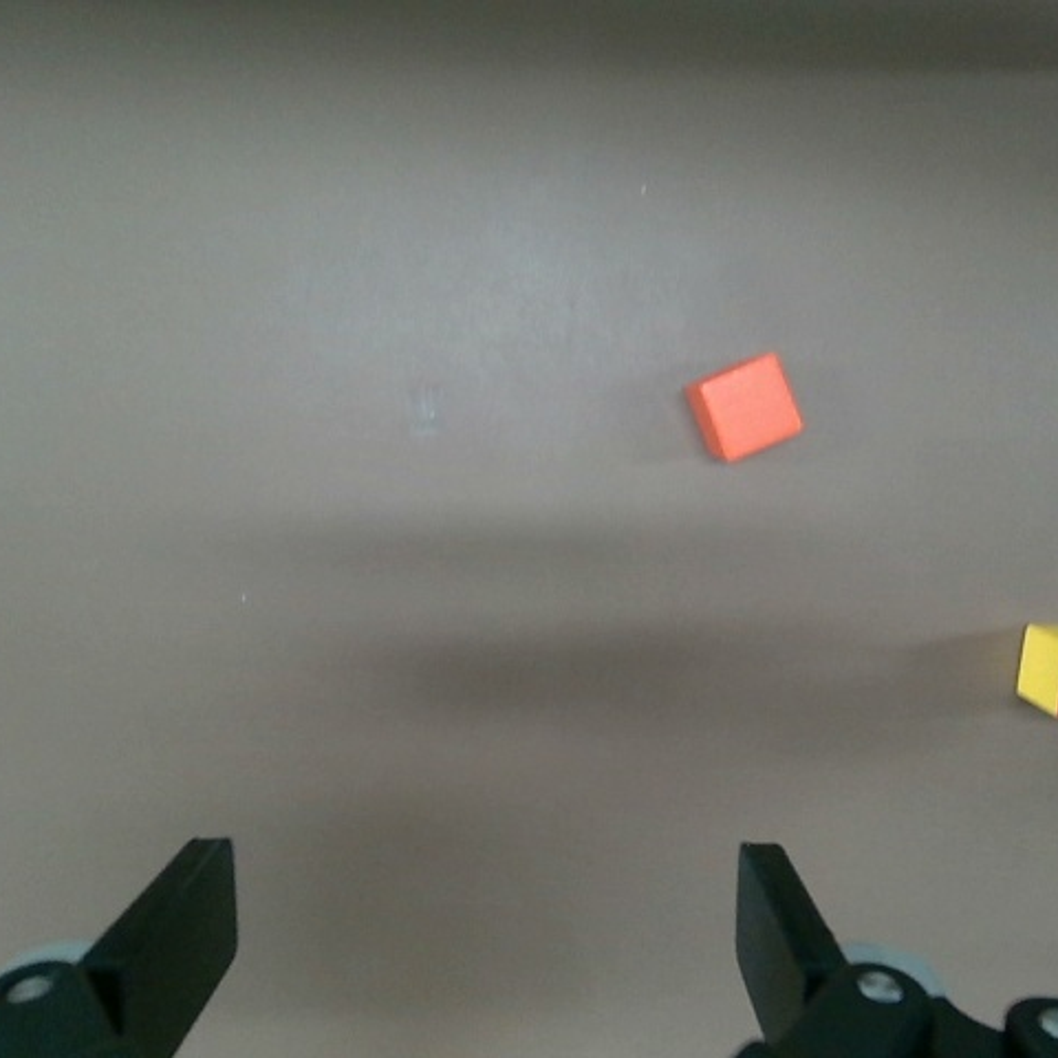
Starting a slow upward pan at the bottom of the picture, which would a viewer see before the other: the yellow cube at (1048, 640) or the orange-red cube at (743, 406)?
(A) the yellow cube
(B) the orange-red cube
A
Hit the orange-red cube at (743, 406) sideways toward the farthest side edge of the frame. Which way is that, right or left?
(A) left
(B) right
A
Which way should the camera pan to push the orange-red cube at (743, 406) further from the centre of the view, left or right?
(A) right
(B) left
B
